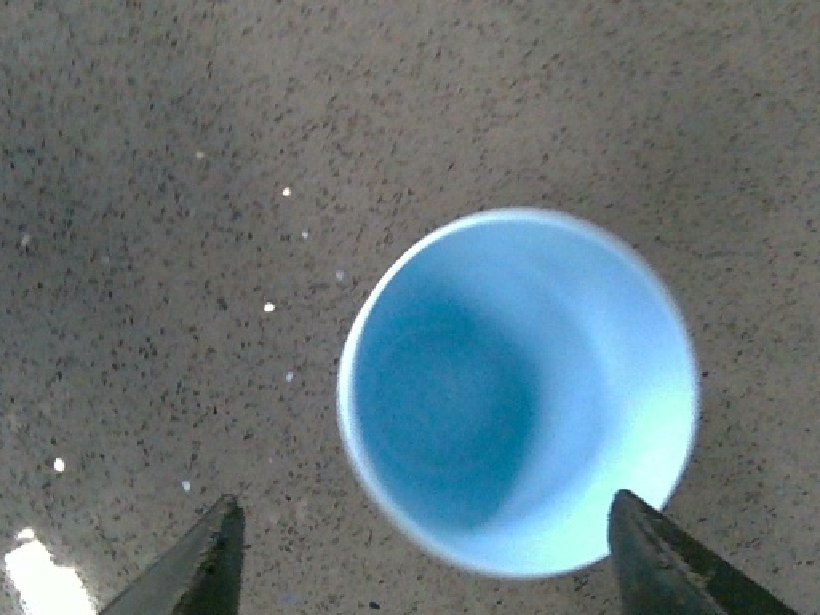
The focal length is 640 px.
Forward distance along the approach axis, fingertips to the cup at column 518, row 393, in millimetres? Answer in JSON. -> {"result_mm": 117}
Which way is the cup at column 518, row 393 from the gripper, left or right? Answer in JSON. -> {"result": "right"}
